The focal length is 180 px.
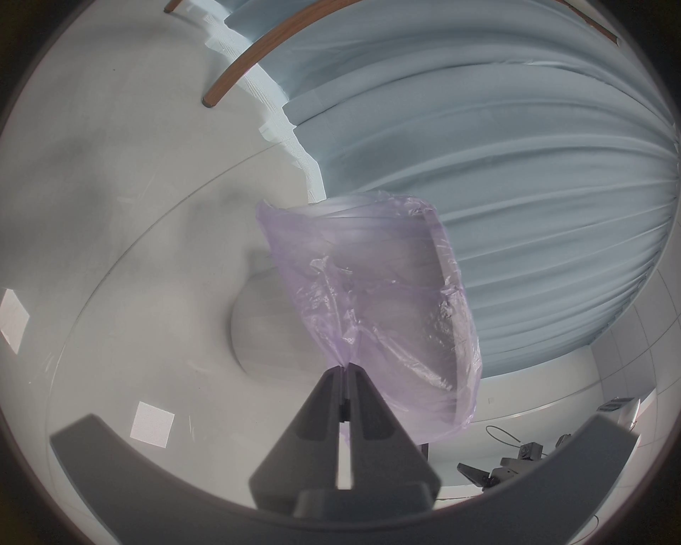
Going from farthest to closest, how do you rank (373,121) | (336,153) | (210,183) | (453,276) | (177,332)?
(336,153) > (373,121) > (210,183) > (177,332) > (453,276)

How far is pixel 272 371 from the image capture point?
0.17 metres

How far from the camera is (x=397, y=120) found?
0.36m

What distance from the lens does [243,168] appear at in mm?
265

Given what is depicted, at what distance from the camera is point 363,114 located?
34.3 cm

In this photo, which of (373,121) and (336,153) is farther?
(336,153)

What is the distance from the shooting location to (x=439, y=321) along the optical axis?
9.0 cm

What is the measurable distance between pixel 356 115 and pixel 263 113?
0.22m

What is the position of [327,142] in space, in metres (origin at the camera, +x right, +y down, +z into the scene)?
(-0.034, -0.342, 0.414)

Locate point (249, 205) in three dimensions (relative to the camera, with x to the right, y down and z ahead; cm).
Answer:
(-14.8, -11.0, 26.9)

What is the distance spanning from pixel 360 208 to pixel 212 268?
191 mm

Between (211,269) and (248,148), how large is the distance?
244 millimetres

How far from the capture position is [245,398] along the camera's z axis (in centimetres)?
19.0

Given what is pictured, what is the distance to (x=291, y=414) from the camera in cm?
24.7

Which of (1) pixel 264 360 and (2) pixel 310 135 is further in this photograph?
(2) pixel 310 135

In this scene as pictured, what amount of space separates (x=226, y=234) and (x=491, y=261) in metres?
0.90

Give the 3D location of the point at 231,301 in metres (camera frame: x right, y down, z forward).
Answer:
(-0.141, 0.037, 0.215)

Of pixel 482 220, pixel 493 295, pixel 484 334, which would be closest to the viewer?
pixel 482 220

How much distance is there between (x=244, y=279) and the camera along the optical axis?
0.792ft

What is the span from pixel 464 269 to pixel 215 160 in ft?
2.88

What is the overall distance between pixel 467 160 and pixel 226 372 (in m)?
0.74

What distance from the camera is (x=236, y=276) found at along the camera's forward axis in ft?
0.75

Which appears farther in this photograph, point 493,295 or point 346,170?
point 493,295
